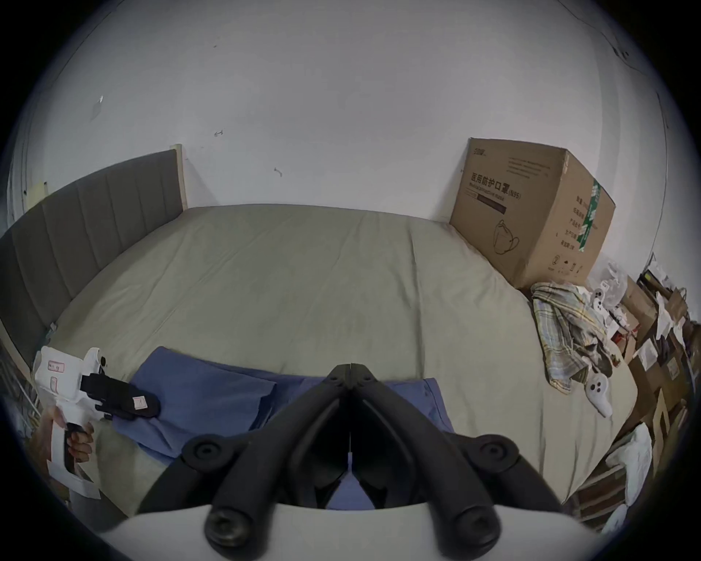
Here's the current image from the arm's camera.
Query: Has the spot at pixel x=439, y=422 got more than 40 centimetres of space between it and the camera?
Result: No
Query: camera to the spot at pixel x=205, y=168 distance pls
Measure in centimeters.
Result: 80.8 centimetres
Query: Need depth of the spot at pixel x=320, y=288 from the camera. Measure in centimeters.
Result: 43.8 centimetres
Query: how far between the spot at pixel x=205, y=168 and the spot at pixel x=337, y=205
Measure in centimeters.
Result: 75.1 centimetres
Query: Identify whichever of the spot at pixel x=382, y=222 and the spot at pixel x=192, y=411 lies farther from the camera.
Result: The spot at pixel x=382, y=222
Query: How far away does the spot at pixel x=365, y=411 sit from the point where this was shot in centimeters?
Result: 7.5 centimetres
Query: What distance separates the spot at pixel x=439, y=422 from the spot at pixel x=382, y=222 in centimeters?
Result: 77.0 centimetres
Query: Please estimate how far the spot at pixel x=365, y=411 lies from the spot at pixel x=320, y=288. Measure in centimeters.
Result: 37.2 centimetres
